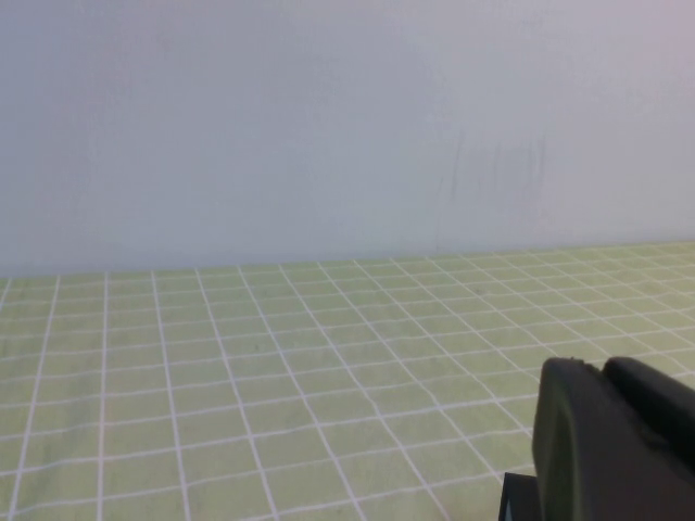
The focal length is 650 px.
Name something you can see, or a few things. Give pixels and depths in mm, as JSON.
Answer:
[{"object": "plain pale wall", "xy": [327, 130], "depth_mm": 744}]

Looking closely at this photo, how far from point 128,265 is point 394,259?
315mm

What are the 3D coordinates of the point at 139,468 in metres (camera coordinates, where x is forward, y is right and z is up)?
(0.417, -0.128, -0.126)

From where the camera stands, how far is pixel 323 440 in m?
0.448

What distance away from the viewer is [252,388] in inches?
20.20

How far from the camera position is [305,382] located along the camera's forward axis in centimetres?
52.2

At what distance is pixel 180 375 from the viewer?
1.744 feet

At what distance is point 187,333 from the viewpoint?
0.605 meters

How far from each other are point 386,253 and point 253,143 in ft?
0.720

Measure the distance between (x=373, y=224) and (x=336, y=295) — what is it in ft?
0.475

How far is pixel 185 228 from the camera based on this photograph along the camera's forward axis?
0.744m

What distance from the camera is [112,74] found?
657 millimetres

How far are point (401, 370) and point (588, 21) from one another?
503 millimetres

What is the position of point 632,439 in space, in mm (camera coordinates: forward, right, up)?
(81, 36, -21)

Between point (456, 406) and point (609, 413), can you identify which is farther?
point (456, 406)

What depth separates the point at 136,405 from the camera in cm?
48.8

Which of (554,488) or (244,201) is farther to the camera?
(244,201)

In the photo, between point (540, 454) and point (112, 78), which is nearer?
point (540, 454)
